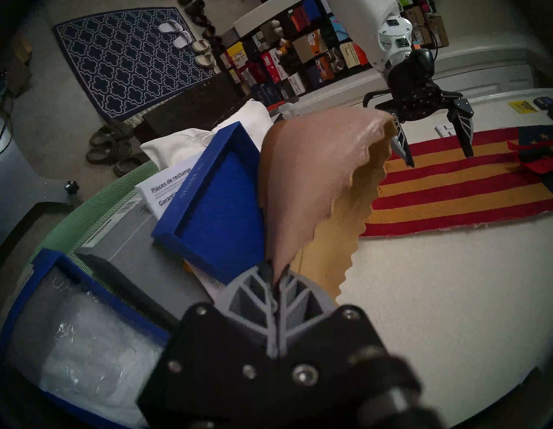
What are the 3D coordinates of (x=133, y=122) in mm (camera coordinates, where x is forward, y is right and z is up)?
(1140, -839, 539)

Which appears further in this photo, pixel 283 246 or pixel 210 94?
pixel 210 94

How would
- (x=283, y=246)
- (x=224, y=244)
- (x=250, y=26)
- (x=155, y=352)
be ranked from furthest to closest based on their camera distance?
(x=250, y=26) > (x=155, y=352) > (x=224, y=244) > (x=283, y=246)

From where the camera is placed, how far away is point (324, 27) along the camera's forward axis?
1.487m

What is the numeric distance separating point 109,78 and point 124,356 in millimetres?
1445

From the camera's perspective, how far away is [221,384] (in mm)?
47

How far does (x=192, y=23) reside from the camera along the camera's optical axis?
1.653 m

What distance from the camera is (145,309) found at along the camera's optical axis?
0.227m

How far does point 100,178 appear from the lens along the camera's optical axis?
0.960m

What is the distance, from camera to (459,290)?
0.321m

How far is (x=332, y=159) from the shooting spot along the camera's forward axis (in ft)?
0.333

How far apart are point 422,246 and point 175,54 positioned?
1.999 m

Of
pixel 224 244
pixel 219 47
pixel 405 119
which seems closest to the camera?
pixel 224 244

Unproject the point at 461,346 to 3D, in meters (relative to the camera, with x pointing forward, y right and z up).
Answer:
(0.261, 0.282, -0.202)

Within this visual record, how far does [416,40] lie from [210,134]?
189.0cm

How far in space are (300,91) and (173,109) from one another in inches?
47.23

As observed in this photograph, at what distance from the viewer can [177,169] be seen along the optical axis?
0.221 m

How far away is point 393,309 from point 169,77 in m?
1.851

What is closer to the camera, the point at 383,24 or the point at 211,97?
the point at 383,24

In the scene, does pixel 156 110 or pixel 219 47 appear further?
pixel 219 47

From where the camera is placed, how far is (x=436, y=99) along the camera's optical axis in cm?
28.3

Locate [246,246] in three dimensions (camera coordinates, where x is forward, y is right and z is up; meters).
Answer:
(0.300, -0.043, -0.045)

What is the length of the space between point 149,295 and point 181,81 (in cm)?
180.5
